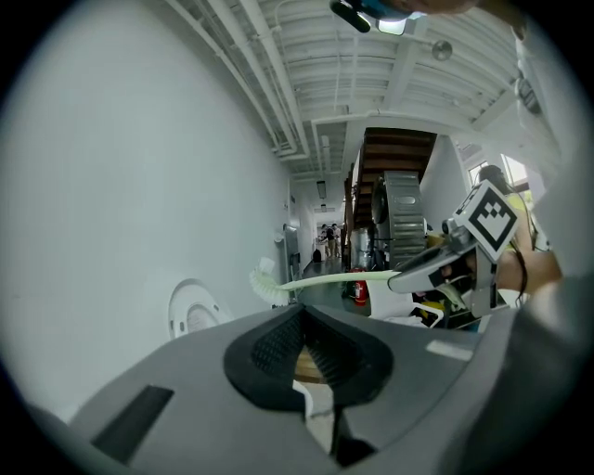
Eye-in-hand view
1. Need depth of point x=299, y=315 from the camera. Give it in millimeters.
approx. 96mm
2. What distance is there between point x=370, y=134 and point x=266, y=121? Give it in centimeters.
approx. 145.9cm
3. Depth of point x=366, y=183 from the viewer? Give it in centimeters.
approx. 242.0cm
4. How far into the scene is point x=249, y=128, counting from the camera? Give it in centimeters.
approx. 127.1cm
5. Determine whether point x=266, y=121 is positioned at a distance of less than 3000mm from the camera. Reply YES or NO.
YES
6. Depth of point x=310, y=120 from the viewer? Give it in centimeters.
approx. 151.1cm
